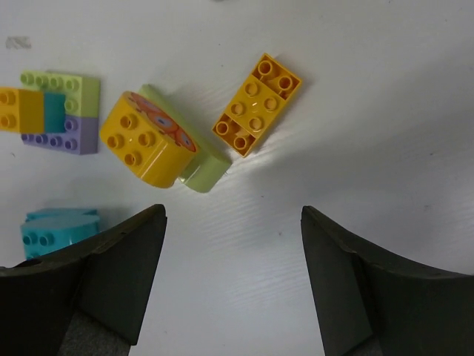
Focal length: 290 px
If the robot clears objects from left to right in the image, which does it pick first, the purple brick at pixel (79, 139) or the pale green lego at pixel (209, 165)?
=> The purple brick.
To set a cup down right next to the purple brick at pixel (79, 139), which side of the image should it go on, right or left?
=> Left.
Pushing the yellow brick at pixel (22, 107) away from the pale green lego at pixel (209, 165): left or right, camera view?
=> Left.
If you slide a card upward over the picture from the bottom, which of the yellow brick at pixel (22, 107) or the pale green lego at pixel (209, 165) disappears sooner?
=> The pale green lego.
